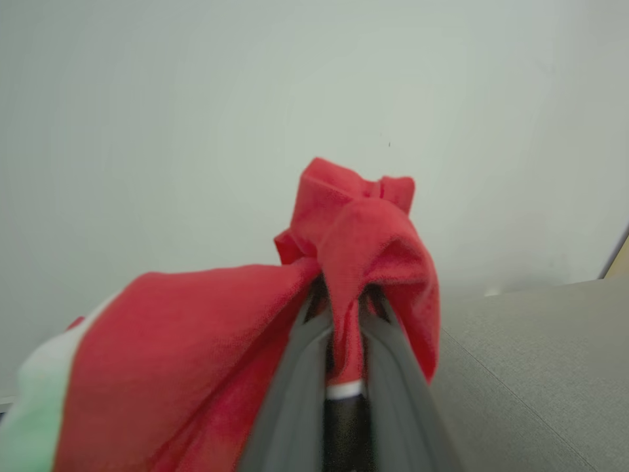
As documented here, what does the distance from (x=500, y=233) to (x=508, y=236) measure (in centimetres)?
4.7

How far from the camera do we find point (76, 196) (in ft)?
1.59

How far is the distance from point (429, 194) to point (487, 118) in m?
0.22

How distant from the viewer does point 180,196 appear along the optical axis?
1.783ft

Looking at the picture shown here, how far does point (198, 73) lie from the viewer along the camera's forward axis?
484 mm

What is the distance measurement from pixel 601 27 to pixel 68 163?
1183 millimetres

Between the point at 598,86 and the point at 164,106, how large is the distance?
108.0 cm

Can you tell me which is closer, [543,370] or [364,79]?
[543,370]

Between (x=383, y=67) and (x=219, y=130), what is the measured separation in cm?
31.7

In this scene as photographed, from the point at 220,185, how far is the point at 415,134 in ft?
1.35

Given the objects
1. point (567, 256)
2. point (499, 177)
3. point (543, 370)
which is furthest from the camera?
point (567, 256)

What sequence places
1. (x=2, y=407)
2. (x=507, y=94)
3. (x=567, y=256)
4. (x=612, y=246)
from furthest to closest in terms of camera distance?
(x=612, y=246)
(x=567, y=256)
(x=507, y=94)
(x=2, y=407)

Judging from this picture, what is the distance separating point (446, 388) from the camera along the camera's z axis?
19.68 inches

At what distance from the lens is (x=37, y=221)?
47.9cm

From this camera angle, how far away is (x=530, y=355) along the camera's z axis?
18.61 inches

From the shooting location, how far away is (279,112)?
551mm

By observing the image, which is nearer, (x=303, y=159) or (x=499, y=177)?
(x=303, y=159)

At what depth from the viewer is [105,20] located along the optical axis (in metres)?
0.42

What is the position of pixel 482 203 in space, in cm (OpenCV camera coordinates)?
(45.8, -8.9, 83.8)

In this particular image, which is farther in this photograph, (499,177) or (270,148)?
(499,177)

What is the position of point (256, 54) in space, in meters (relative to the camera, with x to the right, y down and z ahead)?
(-0.088, -0.279, 0.504)

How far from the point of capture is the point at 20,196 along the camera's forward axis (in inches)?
18.07

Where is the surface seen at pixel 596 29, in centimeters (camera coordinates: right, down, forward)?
(70.7, -52.4, 73.3)
